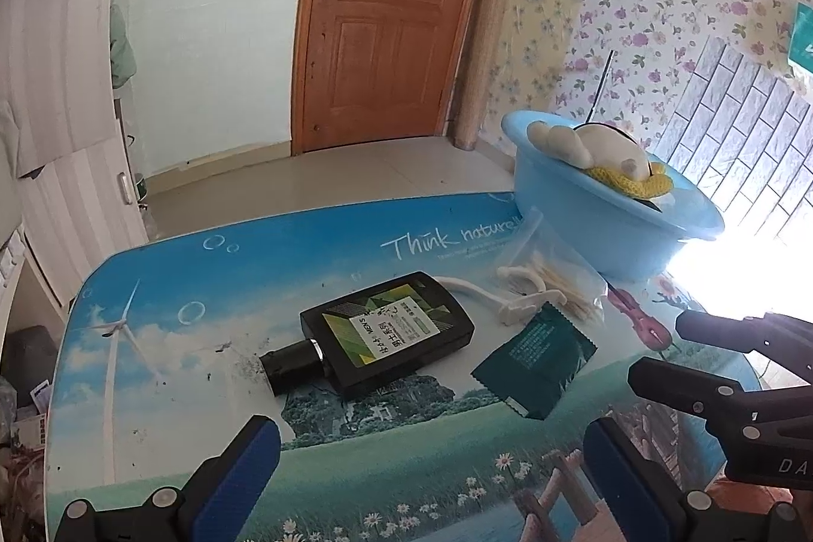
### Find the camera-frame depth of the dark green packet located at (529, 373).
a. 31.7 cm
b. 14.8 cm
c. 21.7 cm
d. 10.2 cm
c.

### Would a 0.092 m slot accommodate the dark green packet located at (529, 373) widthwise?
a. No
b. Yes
b.

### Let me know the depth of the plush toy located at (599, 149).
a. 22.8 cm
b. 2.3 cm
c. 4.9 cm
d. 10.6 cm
a.

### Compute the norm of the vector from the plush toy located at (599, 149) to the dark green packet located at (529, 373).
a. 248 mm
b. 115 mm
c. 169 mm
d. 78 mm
c.

